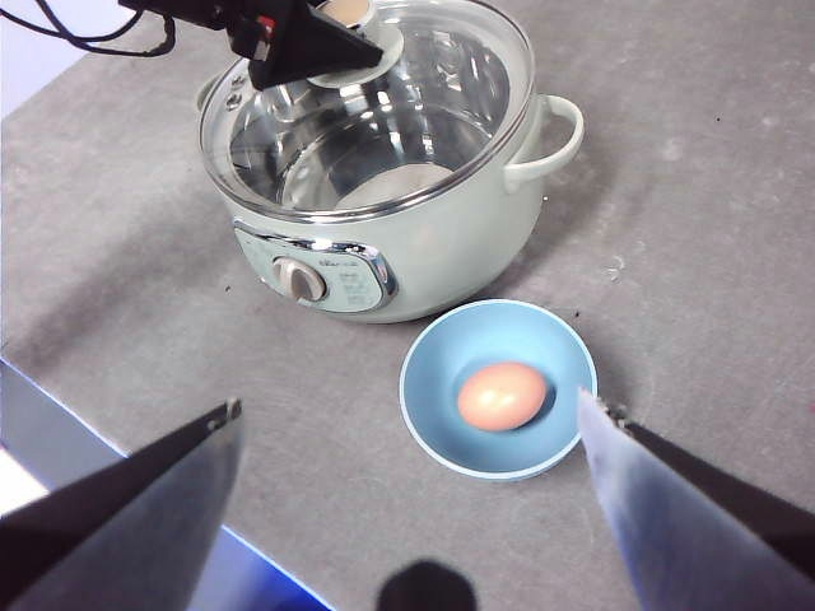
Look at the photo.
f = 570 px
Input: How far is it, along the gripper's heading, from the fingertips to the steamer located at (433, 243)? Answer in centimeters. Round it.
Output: Looks like 24 cm.
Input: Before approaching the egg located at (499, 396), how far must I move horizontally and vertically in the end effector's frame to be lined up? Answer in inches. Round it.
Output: It's 2 in right and 5 in down in the gripper's frame.
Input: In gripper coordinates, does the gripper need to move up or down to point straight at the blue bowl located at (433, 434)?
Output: Shift down.
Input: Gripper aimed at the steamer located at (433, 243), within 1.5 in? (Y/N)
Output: Y
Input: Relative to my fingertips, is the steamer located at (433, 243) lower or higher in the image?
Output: The steamer located at (433, 243) is higher in the image.
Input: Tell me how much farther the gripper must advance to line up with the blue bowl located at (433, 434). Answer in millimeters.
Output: 193 mm in the pointing direction.
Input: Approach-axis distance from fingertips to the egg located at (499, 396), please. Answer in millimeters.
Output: 203 mm more.
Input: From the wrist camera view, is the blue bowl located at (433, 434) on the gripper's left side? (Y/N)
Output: N
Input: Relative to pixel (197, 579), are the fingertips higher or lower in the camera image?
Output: The fingertips are higher in the camera image.
